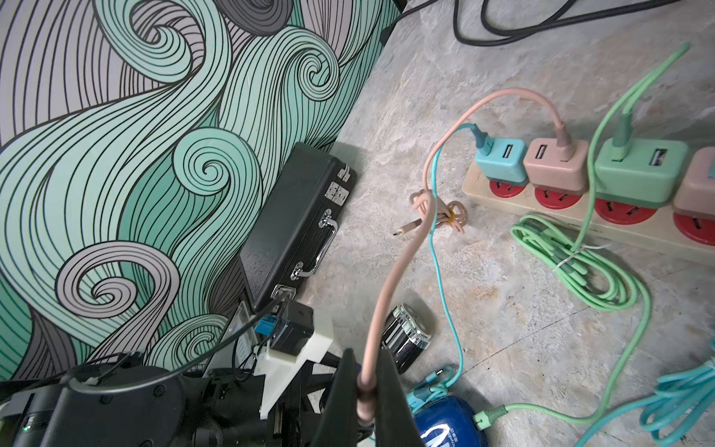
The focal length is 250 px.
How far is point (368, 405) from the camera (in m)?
0.07
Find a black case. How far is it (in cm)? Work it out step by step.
Pixel: (294, 230)
Endpoints: (253, 309), (332, 156)
Apparent size = sqrt((332 - 253)**2 + (309 - 156)**2) = 172 px
True size ~ 28.8 cm
Depth = focal length * true size / apparent size = 250 * 28.8 / 172 = 41.9 cm
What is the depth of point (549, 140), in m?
0.20
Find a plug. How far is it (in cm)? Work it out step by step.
Pixel: (636, 179)
Endpoints: (636, 206), (643, 139)
Apparent size = sqrt((643 - 636)**2 + (206 - 139)**2) = 67 px
True size ~ 4.7 cm
Depth = focal length * true size / apparent size = 250 * 4.7 / 67 = 17.5 cm
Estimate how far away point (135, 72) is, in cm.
40.6
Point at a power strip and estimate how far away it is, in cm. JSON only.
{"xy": [656, 235], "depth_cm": 18.3}
